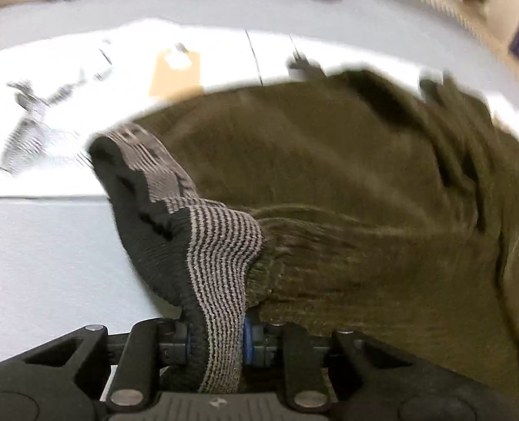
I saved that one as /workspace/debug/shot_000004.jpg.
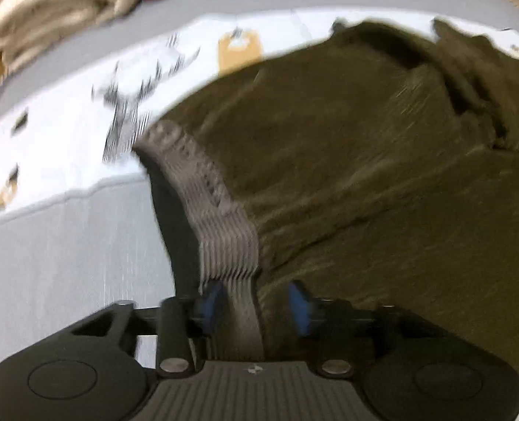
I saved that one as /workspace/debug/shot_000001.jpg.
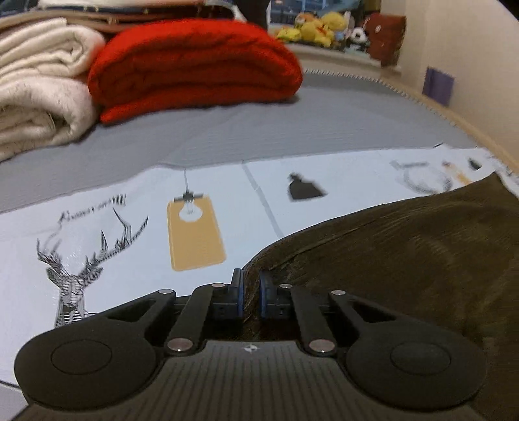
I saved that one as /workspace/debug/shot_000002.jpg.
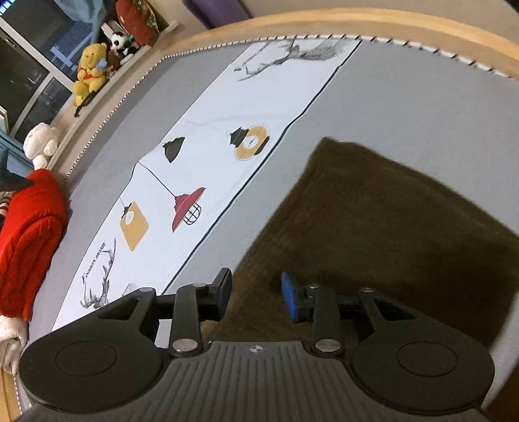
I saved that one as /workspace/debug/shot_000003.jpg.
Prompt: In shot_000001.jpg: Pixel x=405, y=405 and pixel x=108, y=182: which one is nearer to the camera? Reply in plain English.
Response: Of pixel x=405, y=405 and pixel x=108, y=182, nearest the camera position is pixel x=405, y=405.

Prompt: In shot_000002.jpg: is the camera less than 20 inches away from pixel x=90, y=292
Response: yes

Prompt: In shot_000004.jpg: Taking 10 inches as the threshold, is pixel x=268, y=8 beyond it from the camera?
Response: yes

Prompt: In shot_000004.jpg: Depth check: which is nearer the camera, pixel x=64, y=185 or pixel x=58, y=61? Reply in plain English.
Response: Of pixel x=64, y=185 and pixel x=58, y=61, the camera is closer to pixel x=64, y=185.

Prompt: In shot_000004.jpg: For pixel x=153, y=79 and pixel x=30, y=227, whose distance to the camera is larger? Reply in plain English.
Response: Given pixel x=153, y=79 and pixel x=30, y=227, the farther one from the lens is pixel x=153, y=79.

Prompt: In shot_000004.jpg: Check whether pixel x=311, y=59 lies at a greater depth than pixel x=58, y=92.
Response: yes

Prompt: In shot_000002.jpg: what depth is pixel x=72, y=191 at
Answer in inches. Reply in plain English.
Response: The distance between the lens and pixel x=72, y=191 is 12.9 inches.

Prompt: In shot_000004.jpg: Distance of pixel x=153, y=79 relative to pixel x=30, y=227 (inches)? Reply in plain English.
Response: The distance from pixel x=30, y=227 to pixel x=153, y=79 is 8.7 inches.

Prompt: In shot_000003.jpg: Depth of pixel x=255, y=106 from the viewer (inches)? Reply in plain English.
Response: Relative to the camera, pixel x=255, y=106 sits at a depth of 14.7 inches.

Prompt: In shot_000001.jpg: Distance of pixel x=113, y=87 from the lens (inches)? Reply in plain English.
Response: In camera coordinates, pixel x=113, y=87 has a depth of 14.1 inches.

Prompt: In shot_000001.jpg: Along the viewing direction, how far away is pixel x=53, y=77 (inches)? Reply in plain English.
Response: The distance from the camera to pixel x=53, y=77 is 17.9 inches.

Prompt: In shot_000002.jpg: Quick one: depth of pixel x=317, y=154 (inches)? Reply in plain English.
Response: Pixel x=317, y=154 has a depth from the camera of 16.8 inches.

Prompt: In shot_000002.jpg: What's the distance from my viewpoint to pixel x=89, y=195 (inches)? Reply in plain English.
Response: The estimated depth of pixel x=89, y=195 from the camera is 12.5 inches.

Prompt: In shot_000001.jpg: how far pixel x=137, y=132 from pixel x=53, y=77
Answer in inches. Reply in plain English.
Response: The distance of pixel x=137, y=132 from pixel x=53, y=77 is about 17.1 inches.

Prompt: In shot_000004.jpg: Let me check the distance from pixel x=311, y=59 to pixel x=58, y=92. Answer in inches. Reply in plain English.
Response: Measured in 3D, the distance from pixel x=311, y=59 to pixel x=58, y=92 is 13.5 inches.

